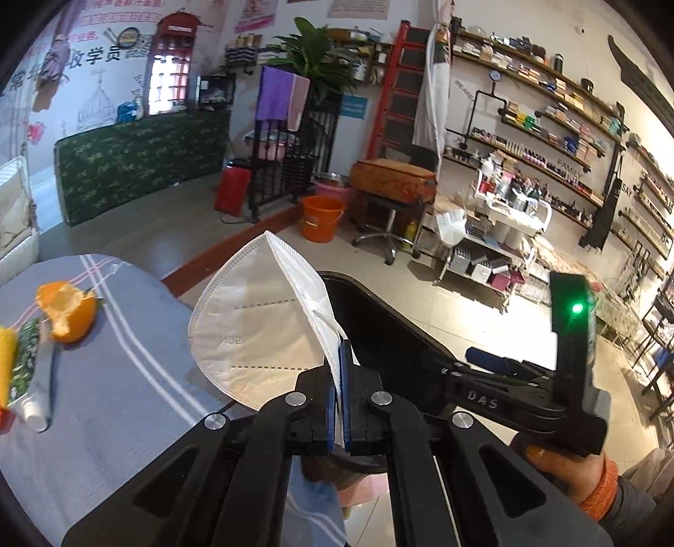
Question: Assuming x increases rightward, does the white trolley have a larger x-coordinate than the image's centre pixel? Answer in JSON.
Answer: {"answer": "yes"}

Question: If the white trolley were pushed a little toward the right edge of the frame, would it get farther from the centre? Answer in JSON.
Answer: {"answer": "yes"}

